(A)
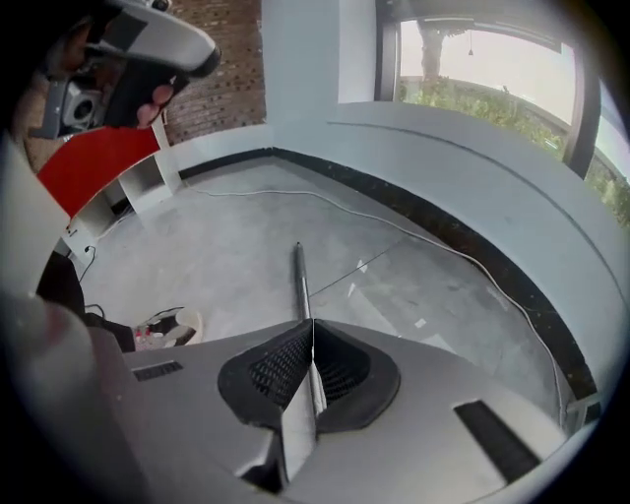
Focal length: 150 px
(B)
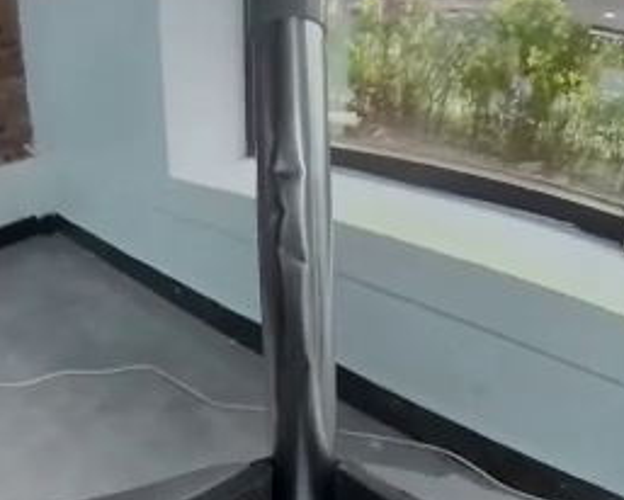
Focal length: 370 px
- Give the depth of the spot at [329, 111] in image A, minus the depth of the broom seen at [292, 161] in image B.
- 463 millimetres
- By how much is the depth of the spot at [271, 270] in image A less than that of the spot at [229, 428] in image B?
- 301 millimetres
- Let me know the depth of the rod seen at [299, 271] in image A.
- 322 millimetres
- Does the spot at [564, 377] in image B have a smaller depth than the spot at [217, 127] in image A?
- Yes
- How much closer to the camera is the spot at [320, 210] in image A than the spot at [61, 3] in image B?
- 371 millimetres
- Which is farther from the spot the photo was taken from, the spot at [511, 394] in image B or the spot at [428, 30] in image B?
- The spot at [428, 30] in image B
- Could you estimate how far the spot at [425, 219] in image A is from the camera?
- 422 millimetres
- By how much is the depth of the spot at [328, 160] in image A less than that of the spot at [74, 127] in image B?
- 333 millimetres
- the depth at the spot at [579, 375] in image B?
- 410 millimetres
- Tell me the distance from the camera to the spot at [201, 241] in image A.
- 410 millimetres
